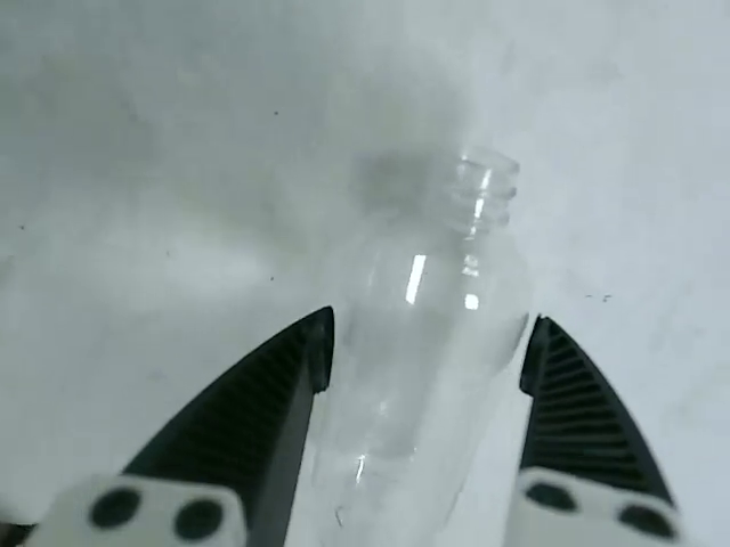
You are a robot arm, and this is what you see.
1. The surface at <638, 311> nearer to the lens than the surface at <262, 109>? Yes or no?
No
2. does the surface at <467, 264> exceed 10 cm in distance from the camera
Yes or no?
Yes
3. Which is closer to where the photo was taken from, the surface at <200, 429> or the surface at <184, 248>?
surface at <200, 429>
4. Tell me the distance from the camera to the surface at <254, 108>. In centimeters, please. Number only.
12.6
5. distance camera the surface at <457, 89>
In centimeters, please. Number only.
12.5
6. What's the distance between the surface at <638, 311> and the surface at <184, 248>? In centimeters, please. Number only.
13.0
